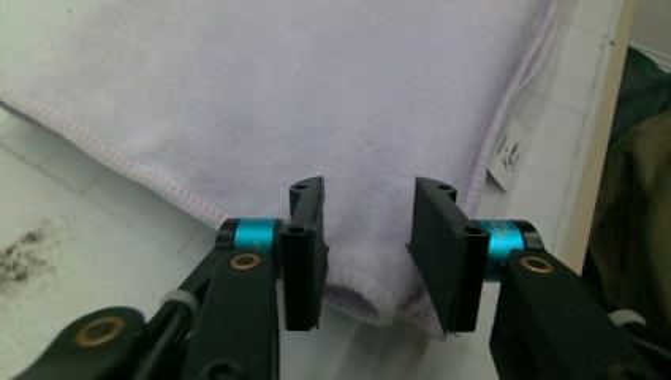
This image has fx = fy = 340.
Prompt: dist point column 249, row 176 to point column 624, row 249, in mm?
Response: About 241 millimetres apart.

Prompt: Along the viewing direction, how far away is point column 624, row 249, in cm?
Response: That's 21.8 centimetres.

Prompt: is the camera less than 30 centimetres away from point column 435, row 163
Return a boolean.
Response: true

